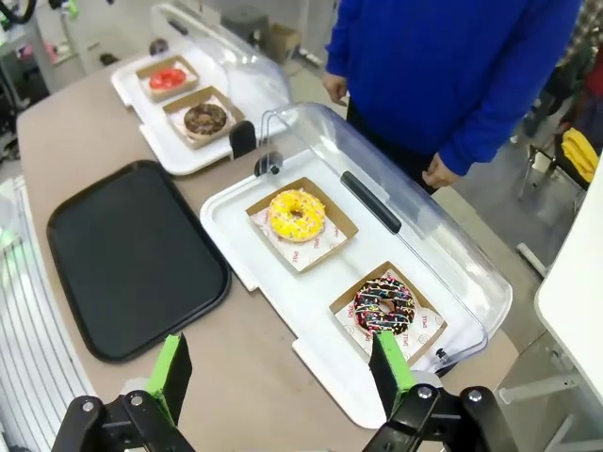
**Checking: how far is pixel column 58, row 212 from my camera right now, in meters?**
Seen from the camera, pixel column 58, row 212 lies at a depth of 0.547 m.

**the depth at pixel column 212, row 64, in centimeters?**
From the viewpoint of this photo, pixel column 212, row 64 is 82.4 cm away.

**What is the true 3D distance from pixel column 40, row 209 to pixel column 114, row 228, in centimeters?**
Between pixel column 40, row 209 and pixel column 114, row 228, the distance is 20.6 cm.

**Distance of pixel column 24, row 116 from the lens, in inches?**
Pixel column 24, row 116 sits 27.6 in from the camera.

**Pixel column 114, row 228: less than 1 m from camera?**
yep

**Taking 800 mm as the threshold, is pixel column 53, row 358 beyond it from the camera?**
nope

